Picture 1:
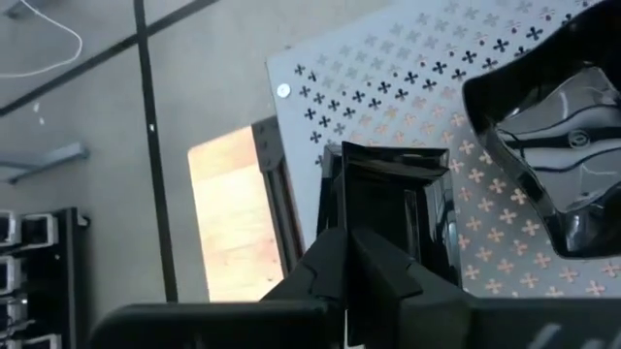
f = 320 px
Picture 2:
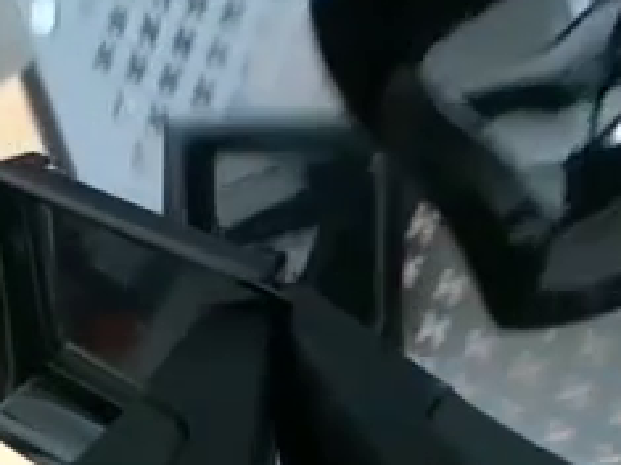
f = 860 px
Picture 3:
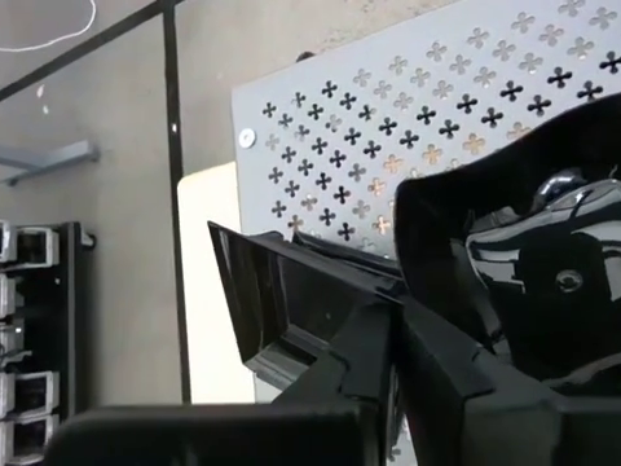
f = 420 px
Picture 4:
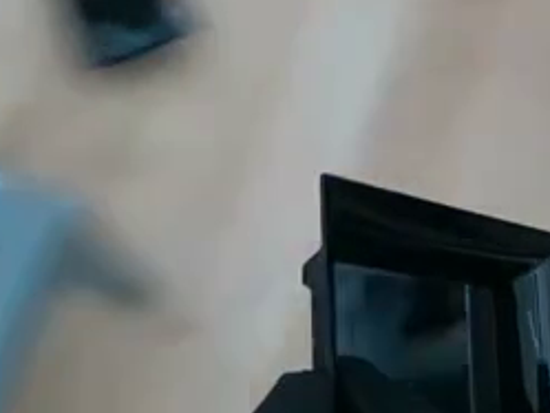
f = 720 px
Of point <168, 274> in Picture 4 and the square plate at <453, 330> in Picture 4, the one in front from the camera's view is the square plate at <453, 330> in Picture 4.
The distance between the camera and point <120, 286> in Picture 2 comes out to 0.12 m.
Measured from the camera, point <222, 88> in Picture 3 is 1.44 m away.
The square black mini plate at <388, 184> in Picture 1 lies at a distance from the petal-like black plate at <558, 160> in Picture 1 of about 0.09 m.
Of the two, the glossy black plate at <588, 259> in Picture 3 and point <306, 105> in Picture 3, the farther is point <306, 105> in Picture 3.
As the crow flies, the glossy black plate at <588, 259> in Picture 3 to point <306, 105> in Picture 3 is 0.13 m.
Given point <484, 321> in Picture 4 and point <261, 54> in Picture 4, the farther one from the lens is point <261, 54> in Picture 4.
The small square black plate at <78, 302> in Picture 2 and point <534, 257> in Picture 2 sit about 0.12 m from each other.
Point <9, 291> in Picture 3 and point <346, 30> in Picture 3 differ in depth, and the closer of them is point <346, 30> in Picture 3.
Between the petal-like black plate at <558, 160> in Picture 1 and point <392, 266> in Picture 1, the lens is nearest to point <392, 266> in Picture 1.
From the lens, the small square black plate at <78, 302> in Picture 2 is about 0.13 m away.
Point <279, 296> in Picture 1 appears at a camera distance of 0.06 m.
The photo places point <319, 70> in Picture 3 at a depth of 0.19 m.
